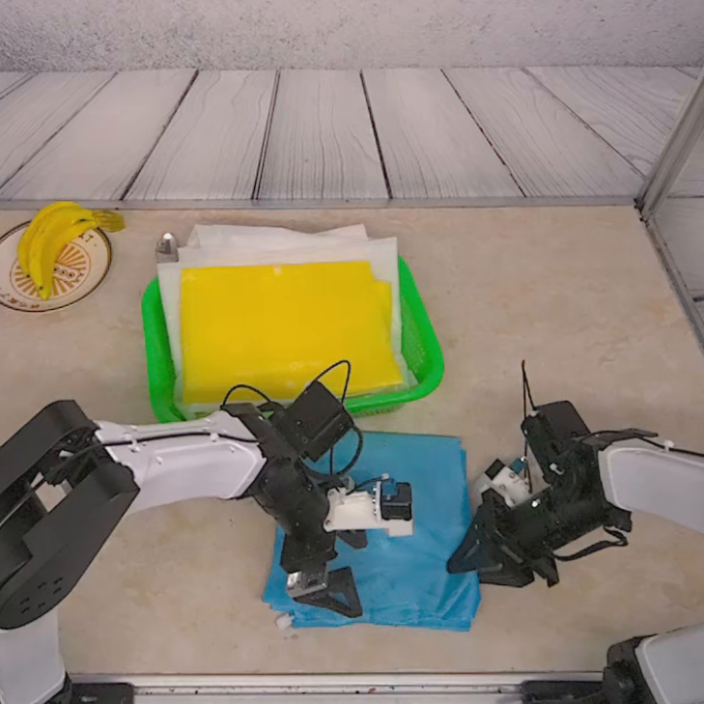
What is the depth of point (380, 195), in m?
1.264
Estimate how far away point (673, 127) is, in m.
1.151
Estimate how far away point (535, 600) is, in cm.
83.3
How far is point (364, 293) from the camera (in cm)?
100.0
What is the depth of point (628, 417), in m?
0.988
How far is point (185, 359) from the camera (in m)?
0.932
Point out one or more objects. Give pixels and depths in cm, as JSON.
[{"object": "round patterned plate", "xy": [82, 267], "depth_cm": 114.6}, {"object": "yellow banana bunch", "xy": [51, 225], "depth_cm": 112.4}]
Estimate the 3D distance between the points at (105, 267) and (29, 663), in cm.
62.4
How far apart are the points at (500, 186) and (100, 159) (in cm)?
68.2
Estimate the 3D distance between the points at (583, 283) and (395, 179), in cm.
34.1
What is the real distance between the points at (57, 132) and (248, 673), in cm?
81.2
